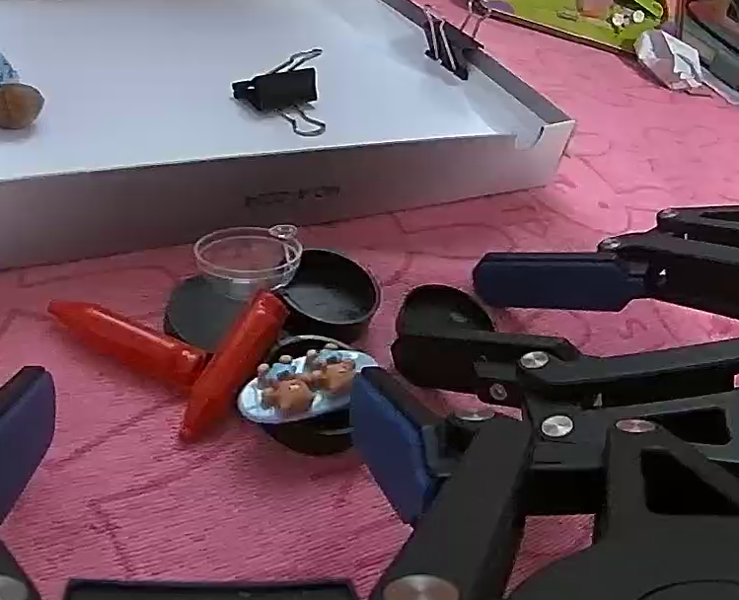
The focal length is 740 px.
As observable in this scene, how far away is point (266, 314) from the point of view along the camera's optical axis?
0.632 ft

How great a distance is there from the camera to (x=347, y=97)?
13.64 inches

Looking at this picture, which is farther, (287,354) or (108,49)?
(108,49)

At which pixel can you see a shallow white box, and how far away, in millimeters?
[54, 224], 200 millimeters

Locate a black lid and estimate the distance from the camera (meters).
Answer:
(314, 434), 0.186 meters

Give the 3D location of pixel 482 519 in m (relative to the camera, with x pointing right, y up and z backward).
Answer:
(0.013, -0.025, -0.080)

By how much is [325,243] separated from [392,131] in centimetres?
9.6

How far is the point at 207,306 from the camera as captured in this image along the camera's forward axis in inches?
8.18

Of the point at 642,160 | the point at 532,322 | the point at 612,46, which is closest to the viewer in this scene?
the point at 532,322

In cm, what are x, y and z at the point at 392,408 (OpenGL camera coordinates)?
(0.4, -1.8, -12.5)

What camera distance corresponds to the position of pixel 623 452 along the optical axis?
9.5cm

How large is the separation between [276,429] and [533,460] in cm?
10.0

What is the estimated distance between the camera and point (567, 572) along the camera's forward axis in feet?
0.223

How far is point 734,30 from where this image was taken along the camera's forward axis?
70.1 cm

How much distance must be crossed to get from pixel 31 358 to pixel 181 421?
45mm

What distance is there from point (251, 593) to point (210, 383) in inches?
4.80

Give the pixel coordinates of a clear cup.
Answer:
[248, 257]

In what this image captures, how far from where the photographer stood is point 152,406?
18.7 centimetres

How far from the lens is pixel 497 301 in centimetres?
24.4

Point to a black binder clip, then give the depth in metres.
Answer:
(280, 92), 0.312 metres

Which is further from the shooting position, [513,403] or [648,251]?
[648,251]
